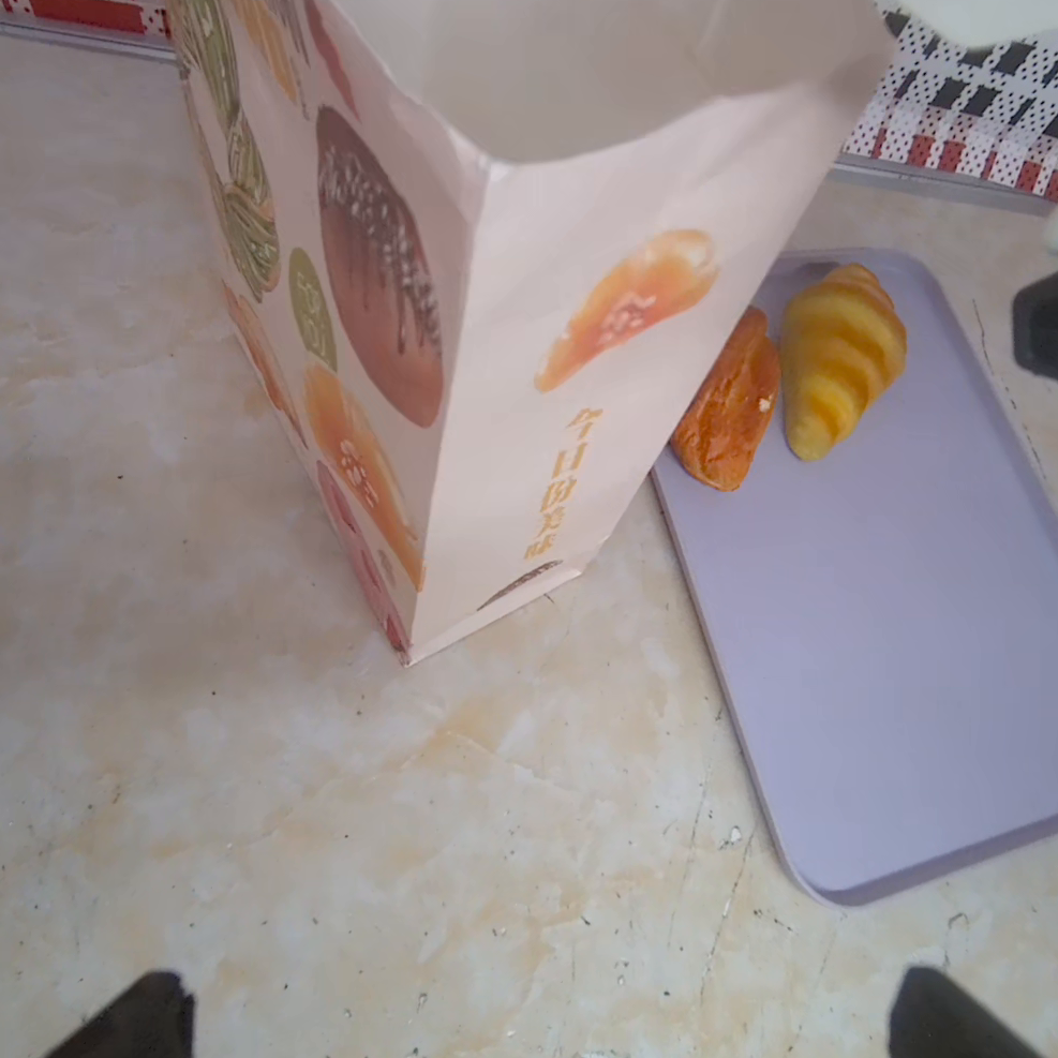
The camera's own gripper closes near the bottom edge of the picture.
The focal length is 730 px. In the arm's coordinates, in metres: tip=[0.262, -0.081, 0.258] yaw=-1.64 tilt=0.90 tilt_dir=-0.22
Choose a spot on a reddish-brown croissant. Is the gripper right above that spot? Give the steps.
Reddish-brown croissant: pixel (727, 412)
Going straight down, the gripper lands at: (423, 973)
Error right in the image ≈ 0.155 m
Error up in the image ≈ 0.272 m
Image right, in the arm's axes = (cos(yaw), sin(yaw)) = (cos(-1.64), sin(-1.64)) = (-0.069, -0.998)
Image up, in the arm's axes = (-sin(yaw), cos(yaw)) = (0.998, -0.069)
Move = error right * image right + error up * image up = 0.155 * (-0.069, -0.998) + 0.272 * (0.998, -0.069) = (0.261, -0.173) m
New position = tip + move = (0.262, -0.081) + (0.261, -0.173) = (0.523, -0.254) m
Distance to move = sqrt(0.261^2 + (-0.173)^2) = 0.313 m
Lined up (within 0.02 m)? 0.313 >= 0.02, so no
